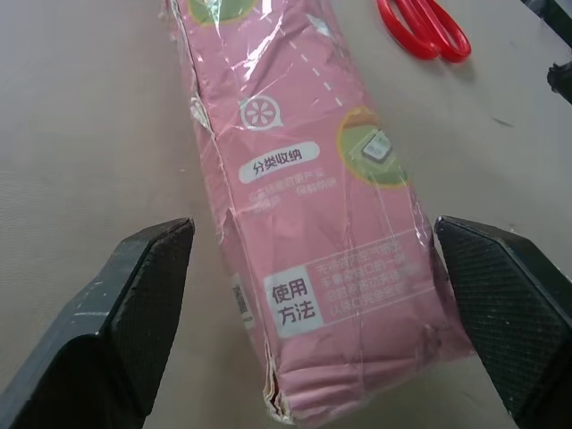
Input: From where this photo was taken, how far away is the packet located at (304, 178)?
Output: 9.4 centimeters
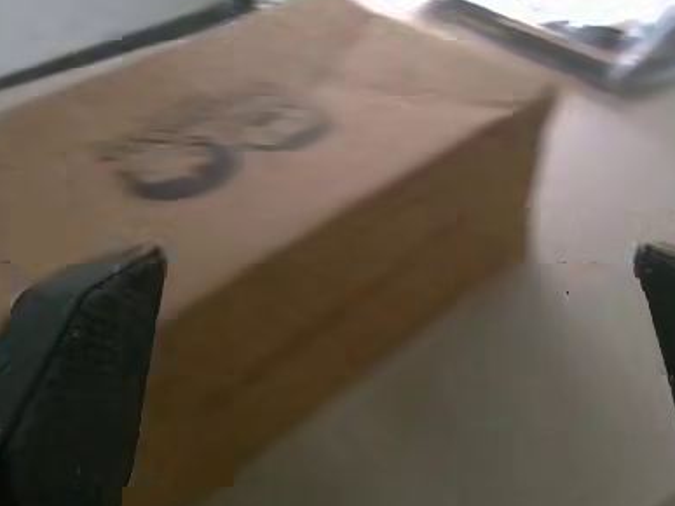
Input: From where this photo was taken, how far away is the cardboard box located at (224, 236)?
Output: 19.2 centimeters
